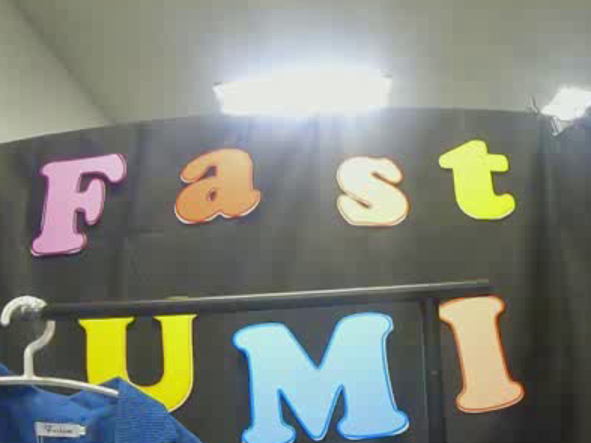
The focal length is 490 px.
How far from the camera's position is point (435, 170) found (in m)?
1.29

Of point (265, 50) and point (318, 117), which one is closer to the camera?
point (318, 117)

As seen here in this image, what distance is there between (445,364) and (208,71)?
2.93 metres

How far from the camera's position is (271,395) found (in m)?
0.97

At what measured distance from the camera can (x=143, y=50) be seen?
291.2 centimetres

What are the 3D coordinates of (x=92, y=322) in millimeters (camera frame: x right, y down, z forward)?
(-536, 268, 1149)

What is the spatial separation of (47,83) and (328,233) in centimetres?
246.7

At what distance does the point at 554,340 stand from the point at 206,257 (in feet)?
2.91

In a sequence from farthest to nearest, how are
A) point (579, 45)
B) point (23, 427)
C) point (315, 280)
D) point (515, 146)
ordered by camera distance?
point (579, 45) > point (515, 146) > point (315, 280) > point (23, 427)

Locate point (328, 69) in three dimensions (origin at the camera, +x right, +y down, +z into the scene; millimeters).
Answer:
(187, -1222, 3264)

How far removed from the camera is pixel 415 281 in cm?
111.1

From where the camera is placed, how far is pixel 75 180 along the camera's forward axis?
134.7 cm

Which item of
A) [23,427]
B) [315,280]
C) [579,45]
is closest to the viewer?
[23,427]

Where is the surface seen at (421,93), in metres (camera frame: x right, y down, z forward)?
(0.905, -1.127, 3.474)

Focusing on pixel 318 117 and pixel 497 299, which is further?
pixel 318 117

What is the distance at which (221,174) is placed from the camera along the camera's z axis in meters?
1.32

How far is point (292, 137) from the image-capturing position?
4.519 feet

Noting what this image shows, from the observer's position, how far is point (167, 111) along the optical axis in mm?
3731

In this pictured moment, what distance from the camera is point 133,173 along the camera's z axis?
1.35 metres

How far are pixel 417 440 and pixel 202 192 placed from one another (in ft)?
2.92

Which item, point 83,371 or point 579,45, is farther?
point 579,45

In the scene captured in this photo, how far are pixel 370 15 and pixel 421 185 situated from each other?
1.91 m

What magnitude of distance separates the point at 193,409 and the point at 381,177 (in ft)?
2.67
